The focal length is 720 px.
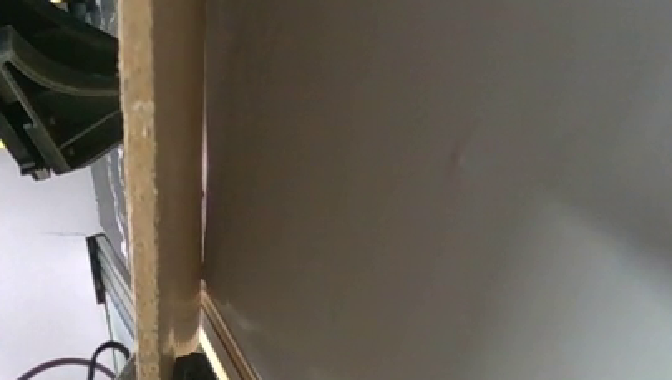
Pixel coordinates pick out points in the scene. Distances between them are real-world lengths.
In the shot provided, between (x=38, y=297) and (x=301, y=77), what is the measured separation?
0.69 metres

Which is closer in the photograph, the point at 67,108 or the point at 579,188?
the point at 579,188

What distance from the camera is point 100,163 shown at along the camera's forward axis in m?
0.73

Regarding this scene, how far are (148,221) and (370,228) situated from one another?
19.7 centimetres

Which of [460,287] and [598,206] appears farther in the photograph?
[460,287]

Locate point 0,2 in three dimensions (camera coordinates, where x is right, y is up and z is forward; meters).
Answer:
(-0.175, 0.099, 0.365)

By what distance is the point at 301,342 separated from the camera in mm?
361

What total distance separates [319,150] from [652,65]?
0.512ft

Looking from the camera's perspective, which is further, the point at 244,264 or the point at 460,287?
the point at 244,264

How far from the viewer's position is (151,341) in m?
0.09

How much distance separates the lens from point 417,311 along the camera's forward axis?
0.26 metres

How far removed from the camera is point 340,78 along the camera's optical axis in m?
0.28

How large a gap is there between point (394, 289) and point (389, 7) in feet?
0.32

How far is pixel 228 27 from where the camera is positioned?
0.36 m

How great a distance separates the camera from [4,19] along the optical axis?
14.45 inches

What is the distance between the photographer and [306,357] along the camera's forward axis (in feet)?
1.18

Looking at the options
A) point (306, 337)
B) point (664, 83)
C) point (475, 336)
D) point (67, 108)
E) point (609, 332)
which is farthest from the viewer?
point (67, 108)

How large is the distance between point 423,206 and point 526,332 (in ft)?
0.18

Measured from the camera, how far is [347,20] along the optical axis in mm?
267

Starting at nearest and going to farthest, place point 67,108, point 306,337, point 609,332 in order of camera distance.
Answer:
point 609,332 → point 306,337 → point 67,108

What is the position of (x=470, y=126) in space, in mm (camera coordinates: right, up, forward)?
(37, 17, 221)

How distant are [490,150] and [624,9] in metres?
0.05

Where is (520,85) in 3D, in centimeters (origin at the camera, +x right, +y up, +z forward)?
(4.6, 2.6, 20.1)
